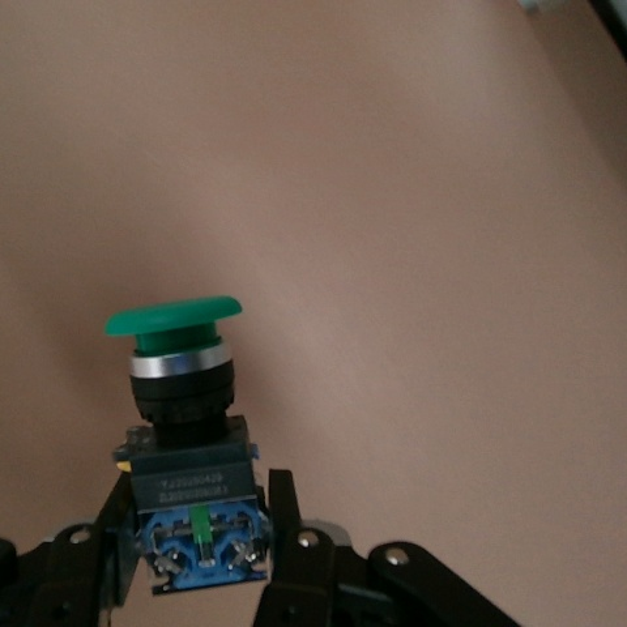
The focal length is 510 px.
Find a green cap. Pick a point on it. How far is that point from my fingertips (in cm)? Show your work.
Where the fingertips would meet: at (210, 499), depth ≈ 16.4 cm
Green cap: at (174, 319), depth ≈ 12.8 cm
Forward = object depth - fingertip depth = 12.8 - 16.4 = -3.6 cm
Right of the fingertips ≈ -0.7 cm
Down from the fingertips ≈ -5.9 cm
Distance = sqrt(forward^2 + right^2 + down^2) = sqrt((-3.6)^2 + (-0.7)^2 + (-5.9)^2) = 6.9 cm
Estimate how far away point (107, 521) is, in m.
0.126
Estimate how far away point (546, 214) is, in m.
0.301
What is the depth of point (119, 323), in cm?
13.0
